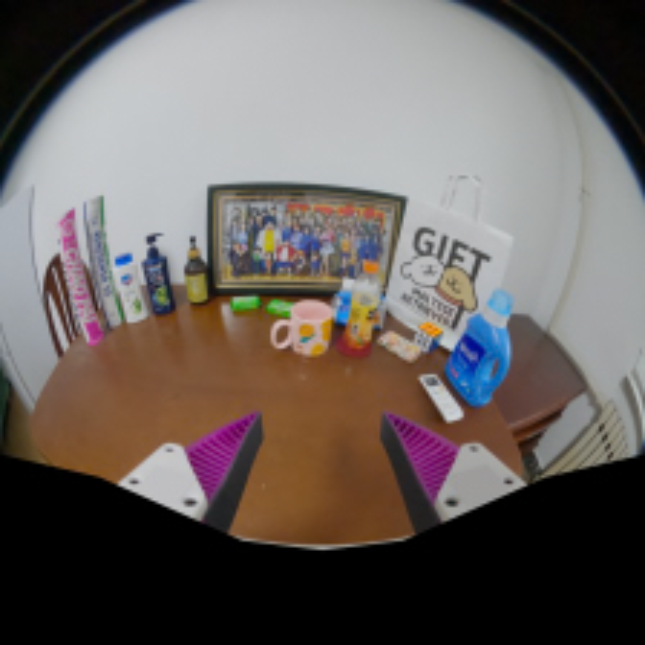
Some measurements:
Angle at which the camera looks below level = 34 deg
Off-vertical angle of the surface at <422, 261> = 4 deg
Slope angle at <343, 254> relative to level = 79 deg
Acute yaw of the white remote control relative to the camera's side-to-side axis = 81 deg
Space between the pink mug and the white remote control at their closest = 223mm
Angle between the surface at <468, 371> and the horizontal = 88 deg
